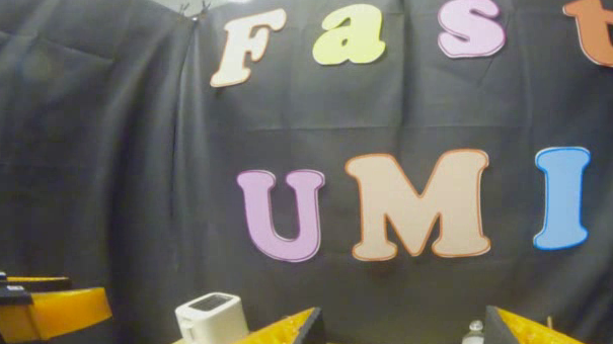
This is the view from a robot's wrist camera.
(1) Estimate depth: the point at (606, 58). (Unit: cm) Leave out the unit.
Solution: 56.0
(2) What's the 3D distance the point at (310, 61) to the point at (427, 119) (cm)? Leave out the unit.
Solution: 39.7
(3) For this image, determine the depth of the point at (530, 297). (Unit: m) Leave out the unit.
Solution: 0.655
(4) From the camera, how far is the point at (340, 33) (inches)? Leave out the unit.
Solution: 34.8
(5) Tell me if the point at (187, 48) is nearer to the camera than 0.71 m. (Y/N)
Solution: N
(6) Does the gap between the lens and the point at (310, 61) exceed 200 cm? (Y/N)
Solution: N
